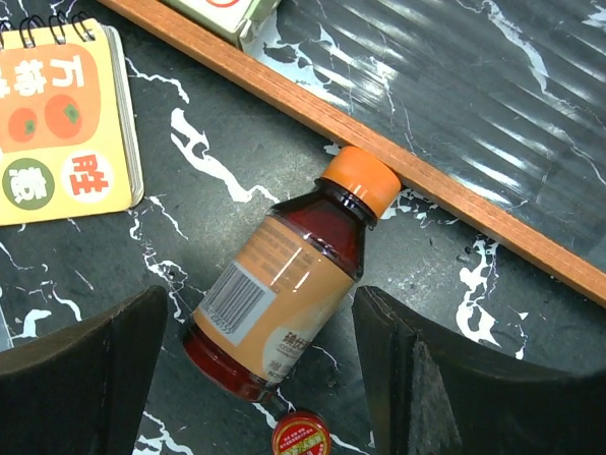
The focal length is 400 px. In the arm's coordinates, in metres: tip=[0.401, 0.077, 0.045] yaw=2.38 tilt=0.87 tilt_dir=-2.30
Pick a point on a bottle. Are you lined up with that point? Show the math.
Bottle: at (286, 282)
Spot straight below the gripper: (259, 293)
Error right in the image ≈ 0.010 m
Error up in the image ≈ 0.005 m
Image right, in the arm's axes = (cos(yaw), sin(yaw)) = (cos(2.38), sin(2.38)) = (-0.724, 0.690)
Image up, in the arm's axes = (-sin(yaw), cos(yaw)) = (-0.690, -0.724)
Move = error right × image right + error up × image up = 0.010 × (-0.724, 0.690) + 0.005 × (-0.690, -0.724) = (-0.011, 0.003) m
Goal = tip + move = (0.401, 0.077) + (-0.011, 0.003) = (0.390, 0.080) m
Length of the move = √((-0.011)² + 0.003²) = 0.011 m
Lined up (within 0.02 m)? 0.011 < 0.02, so yes
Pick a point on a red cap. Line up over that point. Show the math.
Red cap: at (302, 437)
Spot straight below the gripper: (259, 293)
Error right in the image ≈ 0.018 m
Error up in the image ≈ -0.066 m
Image right, in the arm's axes = (cos(yaw), sin(yaw)) = (cos(2.38), sin(2.38)) = (-0.724, 0.690)
Image up, in the arm's axes = (-sin(yaw), cos(yaw)) = (-0.690, -0.724)
Move = error right × image right + error up × image up = 0.018 × (-0.724, 0.690) + (-0.066) × (-0.690, -0.724) = (0.033, 0.060) m
Goal = tip + move = (0.401, 0.077) + (0.033, 0.060) = (0.434, 0.137) m
Length of the move = √(0.033² + 0.060²) = 0.068 m
Lined up already (within 0.02 m)? 0.068 ≥ 0.02, so no
